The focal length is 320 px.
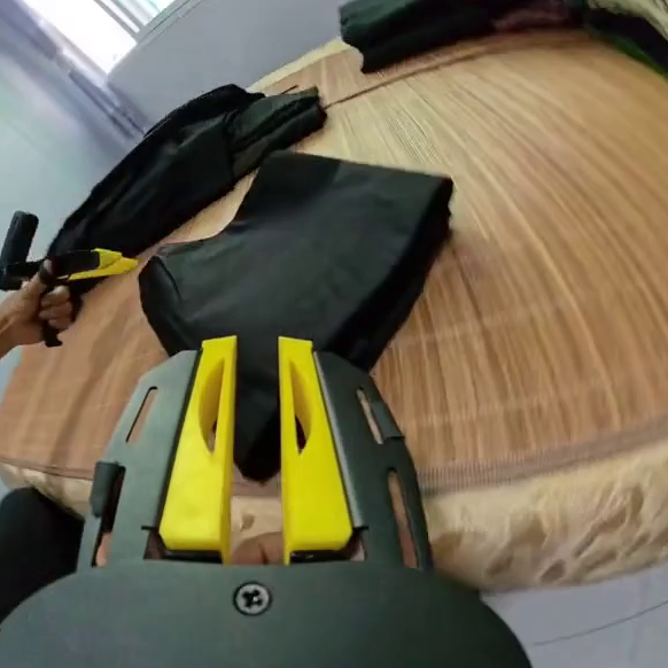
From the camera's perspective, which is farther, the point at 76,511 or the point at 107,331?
the point at 107,331

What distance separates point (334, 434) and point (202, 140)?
0.698 m

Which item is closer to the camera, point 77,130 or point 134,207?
point 134,207

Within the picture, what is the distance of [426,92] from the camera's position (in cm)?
50.0

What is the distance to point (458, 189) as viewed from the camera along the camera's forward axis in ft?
1.107

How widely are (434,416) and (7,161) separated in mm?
2159

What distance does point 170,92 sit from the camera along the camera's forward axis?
152.7cm

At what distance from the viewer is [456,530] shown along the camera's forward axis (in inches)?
6.90

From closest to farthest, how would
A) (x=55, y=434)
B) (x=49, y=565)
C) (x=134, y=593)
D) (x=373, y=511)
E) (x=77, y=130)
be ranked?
1. (x=134, y=593)
2. (x=373, y=511)
3. (x=49, y=565)
4. (x=55, y=434)
5. (x=77, y=130)

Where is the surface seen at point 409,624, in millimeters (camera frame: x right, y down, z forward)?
(16, 48, 40)

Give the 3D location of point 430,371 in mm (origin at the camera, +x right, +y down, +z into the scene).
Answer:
(75, 27, 243)

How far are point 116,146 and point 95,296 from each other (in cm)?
178.5

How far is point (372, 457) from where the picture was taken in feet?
0.254

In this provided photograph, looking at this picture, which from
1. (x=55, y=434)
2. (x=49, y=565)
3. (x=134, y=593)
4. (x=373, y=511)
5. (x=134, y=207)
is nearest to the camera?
(x=134, y=593)

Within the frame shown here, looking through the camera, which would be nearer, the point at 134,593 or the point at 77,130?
the point at 134,593

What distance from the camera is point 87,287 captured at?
680mm

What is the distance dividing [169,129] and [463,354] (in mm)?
790

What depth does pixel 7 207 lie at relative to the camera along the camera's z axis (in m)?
0.965

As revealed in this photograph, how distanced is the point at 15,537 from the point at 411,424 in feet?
2.049

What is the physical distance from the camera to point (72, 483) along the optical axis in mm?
327

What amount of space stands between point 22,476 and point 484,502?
773mm

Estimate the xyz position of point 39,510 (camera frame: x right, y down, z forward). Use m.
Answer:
(-0.500, 0.311, 0.339)

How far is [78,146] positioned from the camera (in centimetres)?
139.7
